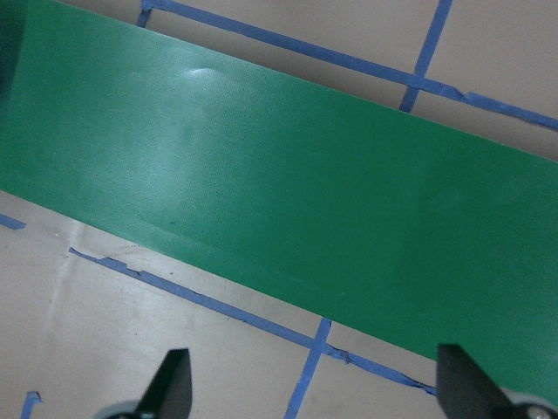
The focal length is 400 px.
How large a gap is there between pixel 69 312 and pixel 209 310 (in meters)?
0.142

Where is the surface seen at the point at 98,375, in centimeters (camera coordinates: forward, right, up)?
(39.0, -17.8, -16.2)

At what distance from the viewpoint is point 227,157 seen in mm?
290

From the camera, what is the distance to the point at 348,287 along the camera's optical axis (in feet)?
0.925

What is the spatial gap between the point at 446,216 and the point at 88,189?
0.260 m

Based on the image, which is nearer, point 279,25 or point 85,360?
point 279,25

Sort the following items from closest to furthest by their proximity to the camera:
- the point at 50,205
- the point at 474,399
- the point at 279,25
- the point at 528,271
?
the point at 474,399 → the point at 528,271 → the point at 50,205 → the point at 279,25

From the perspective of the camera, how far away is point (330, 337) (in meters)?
0.353

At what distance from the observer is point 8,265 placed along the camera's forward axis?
39.7cm

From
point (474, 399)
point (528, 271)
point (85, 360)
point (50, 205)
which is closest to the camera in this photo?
point (474, 399)

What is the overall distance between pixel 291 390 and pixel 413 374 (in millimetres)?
108

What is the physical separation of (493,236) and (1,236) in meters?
0.436

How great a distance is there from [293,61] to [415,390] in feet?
0.983

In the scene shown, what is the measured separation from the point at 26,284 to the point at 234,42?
12.05 inches

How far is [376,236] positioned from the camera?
0.910ft

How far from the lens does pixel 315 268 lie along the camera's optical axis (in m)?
0.284

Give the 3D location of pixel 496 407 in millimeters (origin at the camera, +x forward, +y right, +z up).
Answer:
(109, 58, -54)

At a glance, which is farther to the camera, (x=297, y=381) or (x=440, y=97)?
(x=297, y=381)

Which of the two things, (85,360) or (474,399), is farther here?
(85,360)

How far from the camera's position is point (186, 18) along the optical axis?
354mm

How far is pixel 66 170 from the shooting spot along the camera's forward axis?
30.8 cm

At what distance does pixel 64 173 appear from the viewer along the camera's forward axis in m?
0.308

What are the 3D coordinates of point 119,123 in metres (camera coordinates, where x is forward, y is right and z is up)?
(0.300, -0.122, 0.063)
